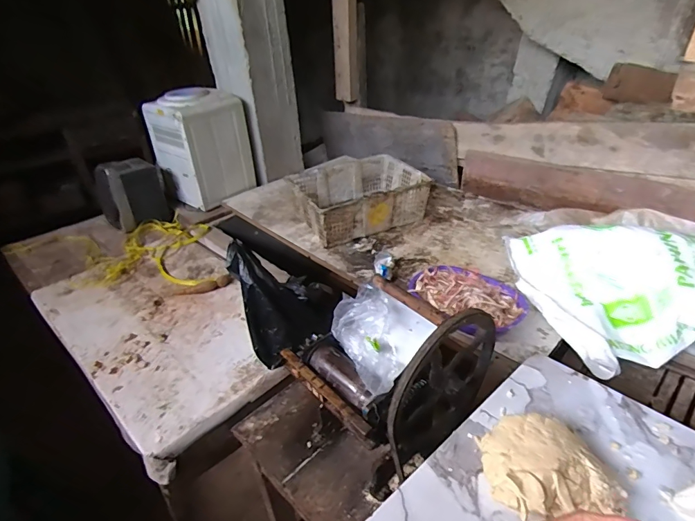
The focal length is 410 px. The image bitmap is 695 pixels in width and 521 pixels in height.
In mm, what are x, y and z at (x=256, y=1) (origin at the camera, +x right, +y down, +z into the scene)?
(-353, -1002, 1614)

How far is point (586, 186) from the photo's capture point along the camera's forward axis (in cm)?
148.6

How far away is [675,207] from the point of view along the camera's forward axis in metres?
1.358

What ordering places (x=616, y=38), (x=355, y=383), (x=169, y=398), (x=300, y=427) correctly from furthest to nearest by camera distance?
(x=616, y=38)
(x=169, y=398)
(x=300, y=427)
(x=355, y=383)

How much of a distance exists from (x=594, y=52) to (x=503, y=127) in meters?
1.145

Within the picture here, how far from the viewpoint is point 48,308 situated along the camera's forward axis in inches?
50.40

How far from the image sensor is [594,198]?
4.883ft

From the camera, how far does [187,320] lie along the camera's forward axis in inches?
48.19

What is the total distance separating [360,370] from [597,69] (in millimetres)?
2423

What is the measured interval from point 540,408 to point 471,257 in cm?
76.1

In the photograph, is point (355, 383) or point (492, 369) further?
point (492, 369)

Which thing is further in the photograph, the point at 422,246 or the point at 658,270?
the point at 422,246

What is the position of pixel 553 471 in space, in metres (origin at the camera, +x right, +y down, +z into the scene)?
(0.246, 0.252, 0.495)

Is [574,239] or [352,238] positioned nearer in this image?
[574,239]

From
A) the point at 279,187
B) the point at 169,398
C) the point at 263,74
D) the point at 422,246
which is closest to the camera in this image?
the point at 169,398

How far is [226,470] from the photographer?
1.351 meters

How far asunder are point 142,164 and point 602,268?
1.683 metres

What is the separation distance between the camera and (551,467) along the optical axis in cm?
49.8

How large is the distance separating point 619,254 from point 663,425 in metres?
0.572

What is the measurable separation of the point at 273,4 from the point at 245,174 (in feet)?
2.209

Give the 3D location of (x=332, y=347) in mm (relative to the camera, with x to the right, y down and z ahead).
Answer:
(-27, 158, 747)

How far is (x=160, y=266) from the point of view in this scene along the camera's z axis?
1.482 meters

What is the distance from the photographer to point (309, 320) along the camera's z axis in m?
1.037
